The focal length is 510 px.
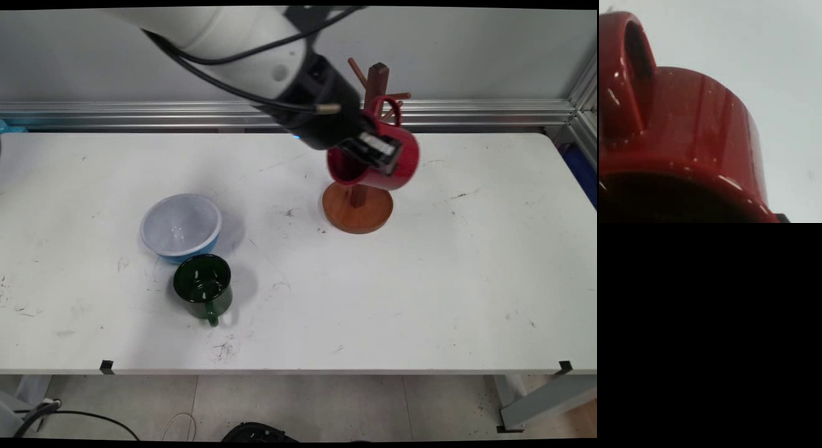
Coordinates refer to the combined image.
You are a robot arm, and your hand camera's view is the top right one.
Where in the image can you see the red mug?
(671,159)

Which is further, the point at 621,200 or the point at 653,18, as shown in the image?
the point at 653,18

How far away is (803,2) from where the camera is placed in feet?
2.269

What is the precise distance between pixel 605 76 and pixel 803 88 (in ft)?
1.692

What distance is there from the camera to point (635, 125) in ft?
0.430

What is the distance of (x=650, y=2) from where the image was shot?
60.1 cm

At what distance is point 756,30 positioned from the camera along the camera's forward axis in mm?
640

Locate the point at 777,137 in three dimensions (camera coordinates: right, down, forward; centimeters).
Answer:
(7.6, 2.9, 57.4)

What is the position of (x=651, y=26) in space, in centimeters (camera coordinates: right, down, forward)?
(-6.7, -9.7, 58.5)

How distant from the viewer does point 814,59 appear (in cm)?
65.0

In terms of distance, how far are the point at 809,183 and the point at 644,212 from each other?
1.254ft

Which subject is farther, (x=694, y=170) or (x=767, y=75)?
(x=767, y=75)

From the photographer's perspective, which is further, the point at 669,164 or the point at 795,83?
the point at 795,83

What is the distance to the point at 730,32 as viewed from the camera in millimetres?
622

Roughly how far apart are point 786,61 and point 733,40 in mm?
70

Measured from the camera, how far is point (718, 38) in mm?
611

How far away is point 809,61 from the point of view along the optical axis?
2.117 ft

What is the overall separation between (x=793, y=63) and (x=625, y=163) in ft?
1.747
